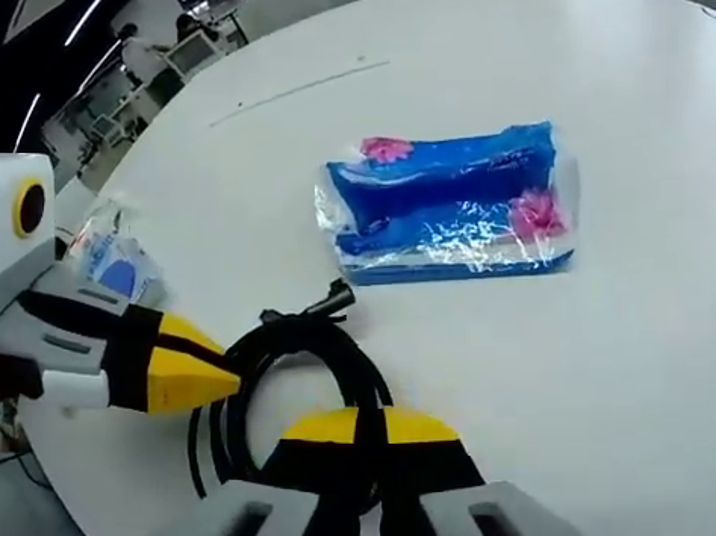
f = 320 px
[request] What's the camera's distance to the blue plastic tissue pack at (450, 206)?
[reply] 16.4 cm
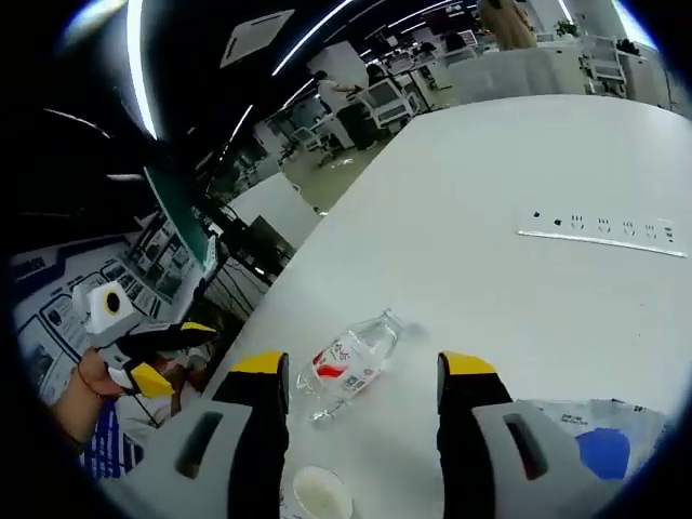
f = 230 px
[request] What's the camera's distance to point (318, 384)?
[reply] 19.9 cm
